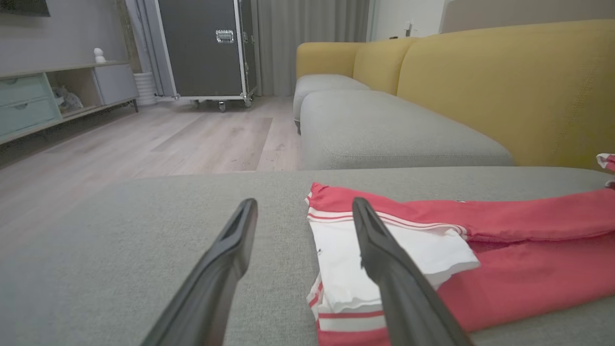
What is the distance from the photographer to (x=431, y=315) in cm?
5.6

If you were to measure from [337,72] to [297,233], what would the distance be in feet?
8.768

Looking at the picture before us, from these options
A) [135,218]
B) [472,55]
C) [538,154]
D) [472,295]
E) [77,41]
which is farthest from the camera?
[77,41]

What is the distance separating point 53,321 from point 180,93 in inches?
104.50

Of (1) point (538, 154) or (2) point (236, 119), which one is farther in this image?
(2) point (236, 119)

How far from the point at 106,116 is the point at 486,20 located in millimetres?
3149

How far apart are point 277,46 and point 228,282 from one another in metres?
3.697

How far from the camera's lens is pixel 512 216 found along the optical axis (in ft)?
0.868

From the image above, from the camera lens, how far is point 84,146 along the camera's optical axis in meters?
1.627

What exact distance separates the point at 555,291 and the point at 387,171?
0.278 meters

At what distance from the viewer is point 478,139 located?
710 millimetres

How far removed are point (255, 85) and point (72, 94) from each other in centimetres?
180.3

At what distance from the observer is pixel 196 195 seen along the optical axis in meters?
0.359

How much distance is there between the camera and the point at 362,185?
0.380 meters

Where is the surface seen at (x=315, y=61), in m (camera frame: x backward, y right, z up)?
(-2.642, 0.081, 1.178)

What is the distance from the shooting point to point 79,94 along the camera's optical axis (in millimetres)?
2020

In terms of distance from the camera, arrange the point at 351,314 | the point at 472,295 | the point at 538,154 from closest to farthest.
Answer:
1. the point at 351,314
2. the point at 472,295
3. the point at 538,154

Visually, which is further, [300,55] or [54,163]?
[300,55]

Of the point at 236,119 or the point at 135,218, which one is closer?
the point at 135,218

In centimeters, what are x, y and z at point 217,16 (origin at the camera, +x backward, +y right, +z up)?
(-218.1, -79.4, 138.4)

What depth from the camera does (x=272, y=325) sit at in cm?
18.1

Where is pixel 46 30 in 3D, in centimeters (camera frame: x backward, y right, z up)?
(-184.7, -210.4, 115.5)

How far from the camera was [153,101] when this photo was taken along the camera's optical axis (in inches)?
113.13
